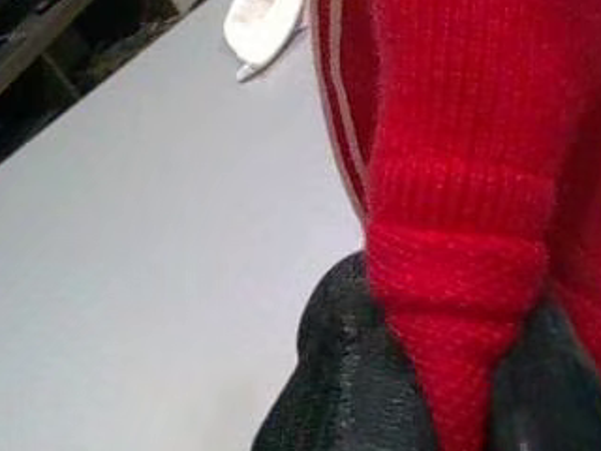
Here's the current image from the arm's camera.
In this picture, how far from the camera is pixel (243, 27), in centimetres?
Somewhere near 72.7 centimetres.

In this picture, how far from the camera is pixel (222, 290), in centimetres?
Somewhere near 42.7 centimetres.

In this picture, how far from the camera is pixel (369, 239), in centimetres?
Somewhere near 6.9 centimetres.

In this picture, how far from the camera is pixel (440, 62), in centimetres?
Somewhere near 6.7 centimetres.

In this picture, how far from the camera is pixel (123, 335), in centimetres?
Somewhere near 44.7 centimetres.

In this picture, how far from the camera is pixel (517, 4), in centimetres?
Somewhere near 6.7 centimetres.

